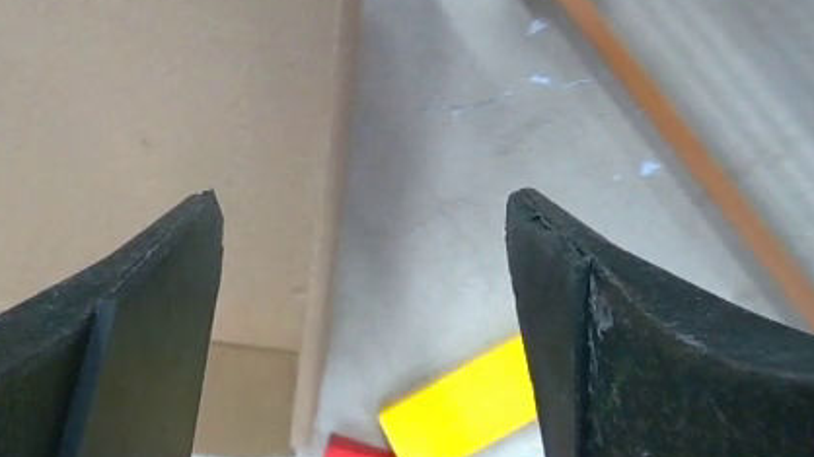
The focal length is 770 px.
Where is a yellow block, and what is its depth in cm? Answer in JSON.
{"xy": [480, 403], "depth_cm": 28.0}
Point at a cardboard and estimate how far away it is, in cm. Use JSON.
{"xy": [8, 41], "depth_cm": 29.2}
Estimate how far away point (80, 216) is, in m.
0.29
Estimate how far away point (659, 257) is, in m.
0.30
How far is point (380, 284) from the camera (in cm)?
29.9
